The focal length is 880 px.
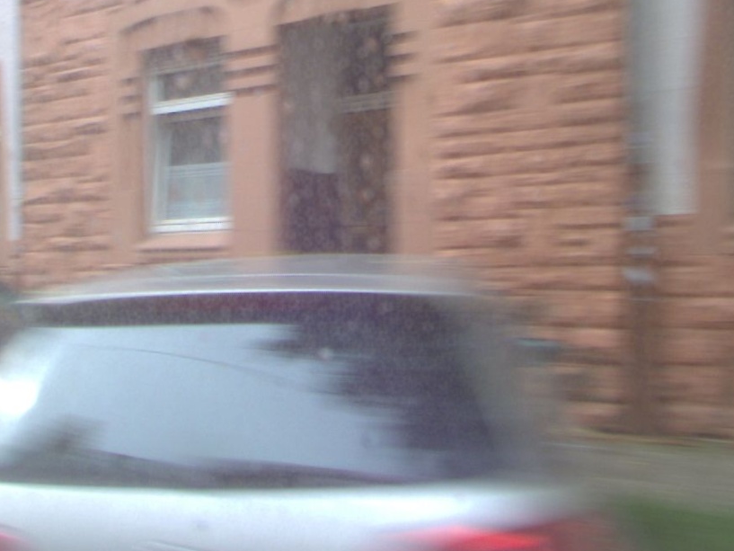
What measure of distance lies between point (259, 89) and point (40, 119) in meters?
3.09

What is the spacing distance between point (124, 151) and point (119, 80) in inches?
29.3

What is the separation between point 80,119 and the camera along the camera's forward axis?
969 centimetres

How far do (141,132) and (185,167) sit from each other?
0.60 m

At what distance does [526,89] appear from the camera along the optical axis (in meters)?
7.35

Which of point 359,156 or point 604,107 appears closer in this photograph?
point 604,107

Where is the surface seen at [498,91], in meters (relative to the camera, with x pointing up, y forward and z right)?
(1.47, 7.42, 1.07)

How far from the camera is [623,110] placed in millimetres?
7040

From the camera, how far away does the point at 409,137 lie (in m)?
7.91

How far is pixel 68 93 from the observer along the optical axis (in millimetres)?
9772

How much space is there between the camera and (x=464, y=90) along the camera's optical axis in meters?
7.62

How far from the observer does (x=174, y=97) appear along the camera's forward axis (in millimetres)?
9894

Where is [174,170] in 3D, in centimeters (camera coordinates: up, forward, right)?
(112, 963, -214)

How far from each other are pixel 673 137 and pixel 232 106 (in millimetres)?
4115

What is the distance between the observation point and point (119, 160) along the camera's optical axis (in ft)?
31.0

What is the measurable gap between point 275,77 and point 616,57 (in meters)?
3.22

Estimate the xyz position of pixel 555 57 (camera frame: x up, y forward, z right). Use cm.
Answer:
(169, 726, 150)

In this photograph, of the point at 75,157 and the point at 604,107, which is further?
the point at 75,157

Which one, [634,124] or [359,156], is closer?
[634,124]

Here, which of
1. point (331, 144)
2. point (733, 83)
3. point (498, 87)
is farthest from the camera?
point (331, 144)

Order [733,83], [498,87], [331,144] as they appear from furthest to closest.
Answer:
[331,144], [498,87], [733,83]

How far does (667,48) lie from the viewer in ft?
23.3

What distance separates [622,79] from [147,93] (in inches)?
196
